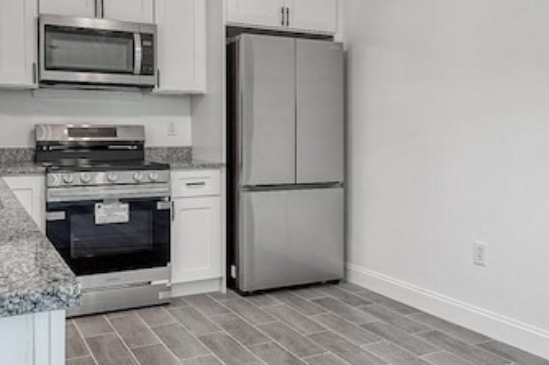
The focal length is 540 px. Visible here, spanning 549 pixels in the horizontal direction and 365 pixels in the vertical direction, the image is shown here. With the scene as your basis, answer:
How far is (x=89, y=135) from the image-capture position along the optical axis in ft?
12.1

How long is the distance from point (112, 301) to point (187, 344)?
72cm

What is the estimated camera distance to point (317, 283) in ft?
13.1

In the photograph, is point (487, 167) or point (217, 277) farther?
point (217, 277)

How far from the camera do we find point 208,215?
373 centimetres

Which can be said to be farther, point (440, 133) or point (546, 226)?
point (440, 133)

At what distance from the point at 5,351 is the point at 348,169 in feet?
11.2

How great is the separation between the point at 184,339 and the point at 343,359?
84 centimetres

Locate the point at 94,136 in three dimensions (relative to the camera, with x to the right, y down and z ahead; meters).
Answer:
(-1.27, -0.33, 3.70)

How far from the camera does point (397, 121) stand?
3.60 meters

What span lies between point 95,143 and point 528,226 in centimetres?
272

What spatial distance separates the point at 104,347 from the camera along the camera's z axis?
2769 mm

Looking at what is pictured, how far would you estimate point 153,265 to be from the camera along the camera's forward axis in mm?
3454

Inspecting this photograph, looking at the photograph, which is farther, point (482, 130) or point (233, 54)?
point (233, 54)

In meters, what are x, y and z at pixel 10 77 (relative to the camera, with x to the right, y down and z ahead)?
(-1.64, -0.65, 3.19)

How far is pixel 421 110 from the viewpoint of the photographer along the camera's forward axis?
11.2ft

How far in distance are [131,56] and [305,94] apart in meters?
1.22

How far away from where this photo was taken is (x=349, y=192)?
4066 mm

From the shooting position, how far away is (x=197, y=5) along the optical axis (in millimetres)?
3782

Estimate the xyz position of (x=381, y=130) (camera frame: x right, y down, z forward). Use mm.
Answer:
(716, -366, 3743)

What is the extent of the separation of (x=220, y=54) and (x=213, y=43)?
14 centimetres
